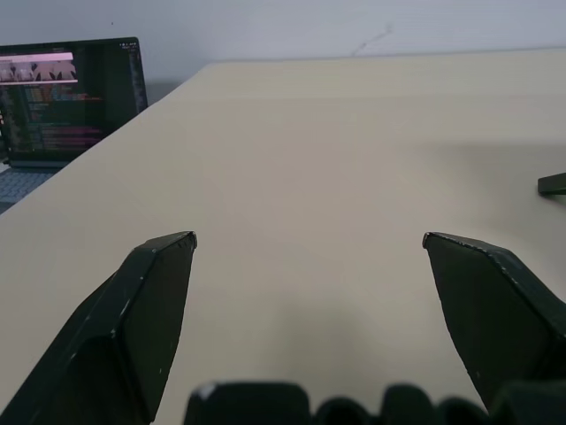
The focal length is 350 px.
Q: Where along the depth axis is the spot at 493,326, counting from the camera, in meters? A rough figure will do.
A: Close to 0.07 m.
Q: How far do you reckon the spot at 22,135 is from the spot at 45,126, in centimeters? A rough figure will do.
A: Somewhere around 5 cm.
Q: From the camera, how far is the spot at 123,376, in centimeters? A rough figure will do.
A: That's 6 cm.
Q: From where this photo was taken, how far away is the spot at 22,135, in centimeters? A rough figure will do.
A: I'd say 66 cm.
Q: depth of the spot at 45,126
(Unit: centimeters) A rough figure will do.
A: Its depth is about 65 cm.
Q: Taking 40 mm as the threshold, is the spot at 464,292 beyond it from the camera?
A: yes
